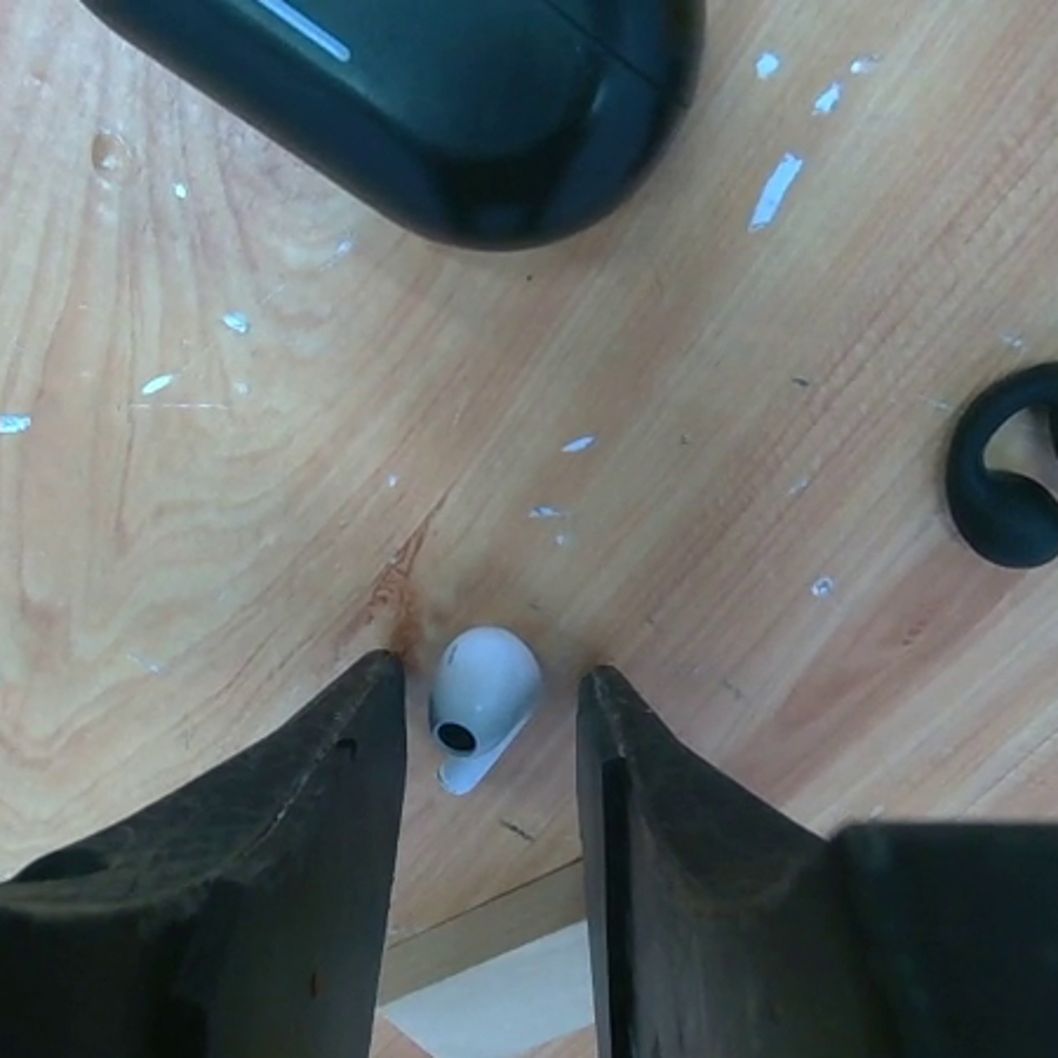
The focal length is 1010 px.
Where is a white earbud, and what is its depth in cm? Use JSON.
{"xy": [485, 697], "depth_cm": 14.3}
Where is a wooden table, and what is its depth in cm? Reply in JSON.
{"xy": [130, 471], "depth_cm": 13.5}
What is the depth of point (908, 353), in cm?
12.3
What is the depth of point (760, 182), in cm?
11.4
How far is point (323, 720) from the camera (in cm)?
11.7
